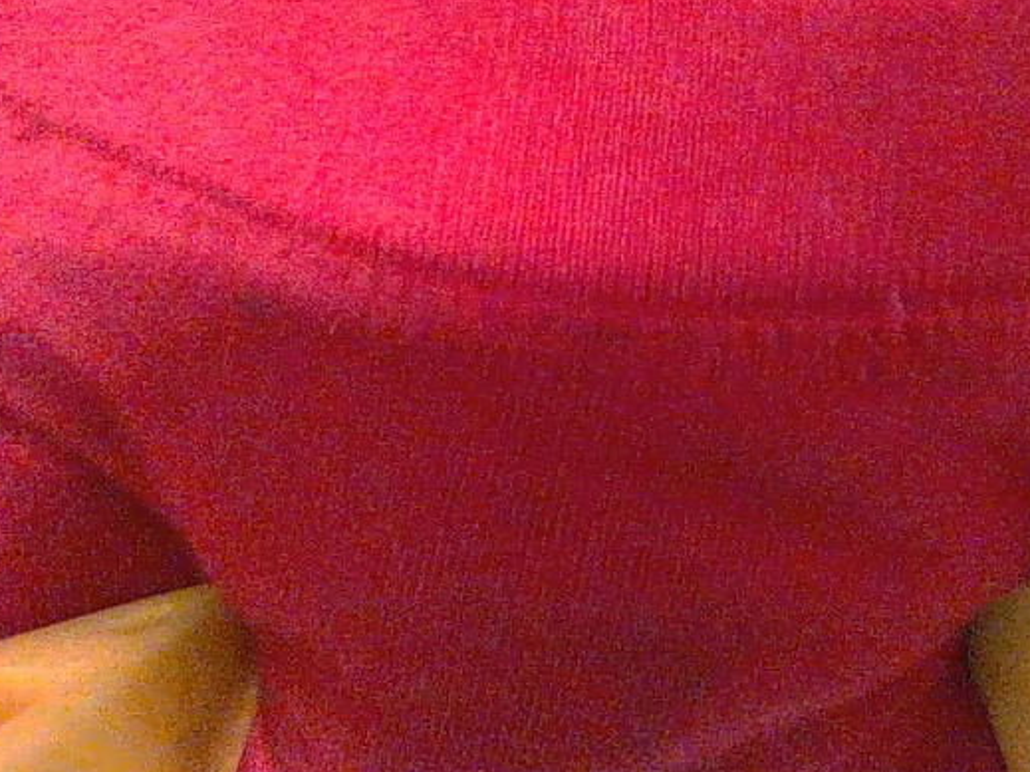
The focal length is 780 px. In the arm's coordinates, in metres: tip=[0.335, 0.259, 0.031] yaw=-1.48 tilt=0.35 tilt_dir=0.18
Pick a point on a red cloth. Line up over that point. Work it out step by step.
Red cloth: at (616, 278)
Going straight down, the gripper lands at: (620, 612)
Error right in the image ≈ 0.001 m
Error up in the image ≈ 0.040 m
Image right, in the arm's axes = (cos(yaw), sin(yaw)) = (cos(-1.48), sin(-1.48)) = (0.091, -0.996)
Image up, in the arm's axes = (-sin(yaw), cos(yaw)) = (0.996, 0.091)
Move = error right × image right + error up × image up = 0.001 × (0.091, -0.996) + 0.040 × (0.996, 0.091) = (0.040, 0.003) m
Goal = tip + move = (0.335, 0.259) + (0.040, 0.003) = (0.375, 0.262) m
Distance to move = √(0.040² + 0.003²) = 0.040 m
Lined up before the move (within 0.02 m)? 0.040 ≥ 0.02, so no
